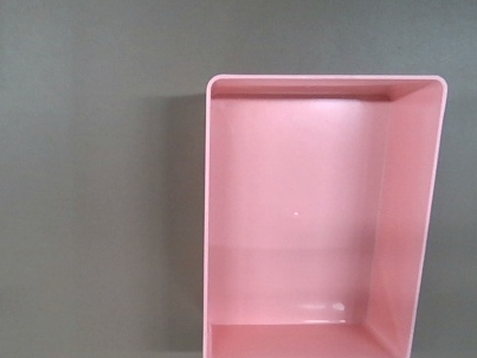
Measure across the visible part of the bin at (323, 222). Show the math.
Actual span ≈ 25.4 cm
Edges: (204, 221), (429, 223)
Apparent span = √((429 - 204)² + (223 - 221)²) = 225 px
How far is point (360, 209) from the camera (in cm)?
57.9
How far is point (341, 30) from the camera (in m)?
0.527
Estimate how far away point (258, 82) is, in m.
0.470
